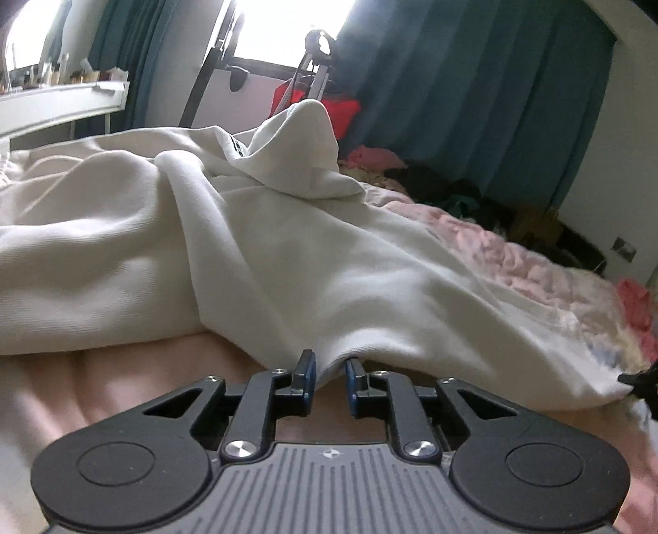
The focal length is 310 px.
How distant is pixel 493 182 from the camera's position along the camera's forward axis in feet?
4.806

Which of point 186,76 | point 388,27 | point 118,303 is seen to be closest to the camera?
point 118,303

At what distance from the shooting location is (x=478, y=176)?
4.762ft

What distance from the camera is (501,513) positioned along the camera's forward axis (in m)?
0.037

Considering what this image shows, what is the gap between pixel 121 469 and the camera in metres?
0.044

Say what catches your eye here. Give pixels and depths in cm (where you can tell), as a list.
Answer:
- white garment (246, 246)
- teal curtains (473, 90): 120.7 cm
- white dressing table (61, 102)
- pink bed sheet (103, 390): 11.3 cm

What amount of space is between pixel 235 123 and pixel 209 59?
0.753 m

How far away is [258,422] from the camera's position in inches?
2.74

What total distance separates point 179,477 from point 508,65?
5.966 feet

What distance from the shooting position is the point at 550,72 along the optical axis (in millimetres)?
1046

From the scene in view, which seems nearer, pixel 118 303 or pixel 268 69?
pixel 118 303

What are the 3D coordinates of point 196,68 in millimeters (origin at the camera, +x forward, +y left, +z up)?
(1250, 756, 1185)

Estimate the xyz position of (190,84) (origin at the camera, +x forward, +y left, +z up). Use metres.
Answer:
(1.297, 0.794, 1.103)

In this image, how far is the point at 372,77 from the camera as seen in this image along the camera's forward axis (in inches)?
48.25

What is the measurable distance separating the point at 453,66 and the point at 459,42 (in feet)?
0.487

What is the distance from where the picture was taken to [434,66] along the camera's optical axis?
3.819 feet

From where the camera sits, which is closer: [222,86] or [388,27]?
[388,27]

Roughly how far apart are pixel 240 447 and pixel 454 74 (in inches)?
65.72
